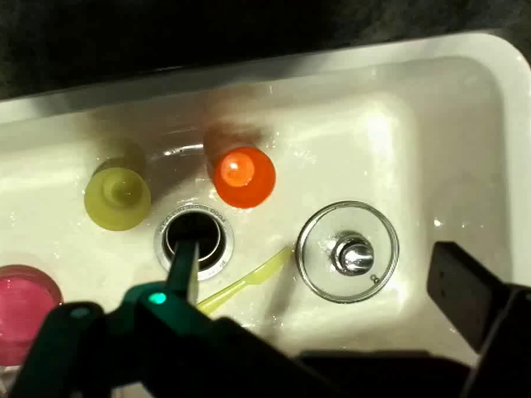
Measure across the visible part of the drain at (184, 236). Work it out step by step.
Physical span: about 11.1 cm
Edge pixels: (158, 228), (231, 252)
Span in pixels = sqrt((231 - 158)^2 + (252 - 228)^2) = 77 px
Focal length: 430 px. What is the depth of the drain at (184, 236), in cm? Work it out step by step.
Distance = focal length * physical span / span in pixels = 430 * 11.1 / 77 = 62.0 cm
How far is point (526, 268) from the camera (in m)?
0.474
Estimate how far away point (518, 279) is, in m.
0.481
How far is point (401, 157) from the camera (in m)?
0.615
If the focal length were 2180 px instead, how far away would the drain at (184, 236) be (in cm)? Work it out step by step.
Distance = focal length * physical span / span in pixels = 2180 * 11.1 / 77 = 314.3 cm
